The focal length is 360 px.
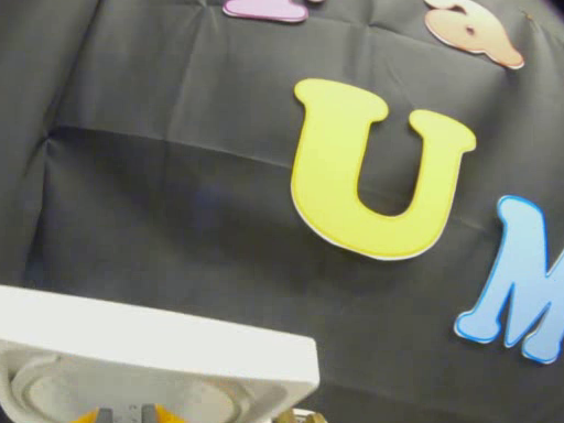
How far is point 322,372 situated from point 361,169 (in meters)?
0.44

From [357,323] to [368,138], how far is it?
1.258 ft

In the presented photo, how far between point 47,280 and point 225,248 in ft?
1.48

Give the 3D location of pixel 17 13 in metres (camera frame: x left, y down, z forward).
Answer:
(0.490, -0.541, 0.499)

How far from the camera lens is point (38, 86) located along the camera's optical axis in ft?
2.02

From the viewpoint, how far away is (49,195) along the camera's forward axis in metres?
0.69

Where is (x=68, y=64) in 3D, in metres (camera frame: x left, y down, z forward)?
(0.472, -0.445, 0.691)

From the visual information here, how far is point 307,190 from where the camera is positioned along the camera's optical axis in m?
0.65

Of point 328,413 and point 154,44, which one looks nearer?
point 328,413

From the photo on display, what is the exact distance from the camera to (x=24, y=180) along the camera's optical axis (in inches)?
25.05

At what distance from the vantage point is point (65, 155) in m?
0.70

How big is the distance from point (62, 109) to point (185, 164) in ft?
1.22

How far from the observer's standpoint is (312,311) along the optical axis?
2.132 ft

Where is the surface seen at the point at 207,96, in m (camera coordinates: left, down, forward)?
(0.133, -0.271, 0.685)

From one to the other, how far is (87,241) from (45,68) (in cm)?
48.9

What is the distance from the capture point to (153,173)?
681mm

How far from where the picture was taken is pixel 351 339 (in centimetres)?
64.0

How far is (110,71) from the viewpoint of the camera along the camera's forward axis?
2.325 ft

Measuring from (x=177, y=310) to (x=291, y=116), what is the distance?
495 millimetres
